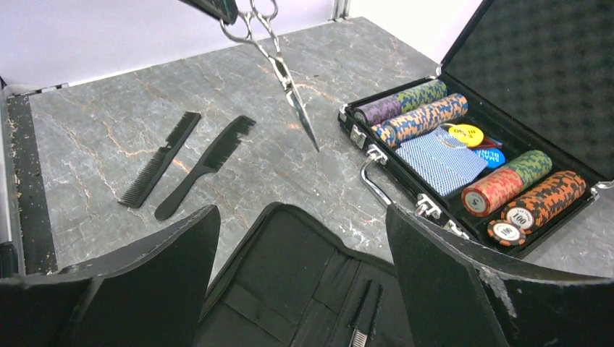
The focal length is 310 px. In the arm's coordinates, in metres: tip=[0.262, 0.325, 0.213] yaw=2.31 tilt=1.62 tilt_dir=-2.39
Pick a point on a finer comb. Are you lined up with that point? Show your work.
Finer comb: at (135, 195)
Going straight down, the gripper lands at: (287, 327)
Gap right in the image ~ -0.195 m
Gap up in the image ~ 0.150 m
Image right, in the arm's axes = (cos(yaw), sin(yaw)) = (cos(2.31), sin(2.31)) = (-0.674, 0.739)
Image up, in the arm's axes = (-sin(yaw), cos(yaw)) = (-0.739, -0.674)
Move = gap right * image right + gap up * image up = -0.195 * (-0.674, 0.739) + 0.150 * (-0.739, -0.674) = (0.021, -0.245) m
New position = tip + move = (0.262, 0.325) + (0.021, -0.245) = (0.283, 0.080) m
Length of the move = sqrt(0.021**2 + (-0.245)**2) = 0.246 m
Lined up (within 0.02 m)? 0.246 >= 0.02, so no
